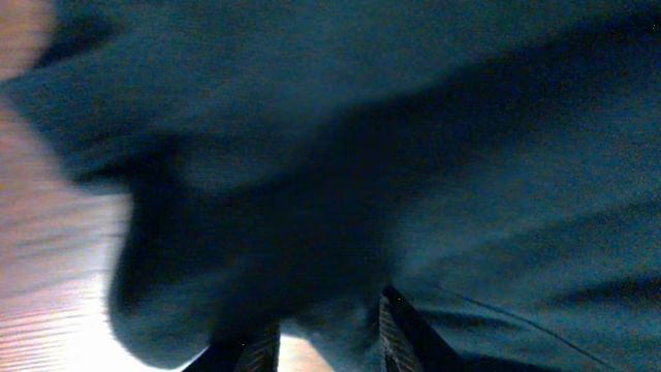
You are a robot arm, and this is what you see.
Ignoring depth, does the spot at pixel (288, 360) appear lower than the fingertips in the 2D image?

Yes.

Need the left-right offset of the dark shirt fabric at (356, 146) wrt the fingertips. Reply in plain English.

About 0.8 cm to the right.

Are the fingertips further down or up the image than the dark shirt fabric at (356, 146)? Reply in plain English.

The fingertips are further down in the image.

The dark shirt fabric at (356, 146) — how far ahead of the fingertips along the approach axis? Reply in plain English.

1.4 cm more.

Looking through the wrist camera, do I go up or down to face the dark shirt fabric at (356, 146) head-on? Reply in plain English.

Up in the wrist-cam view.

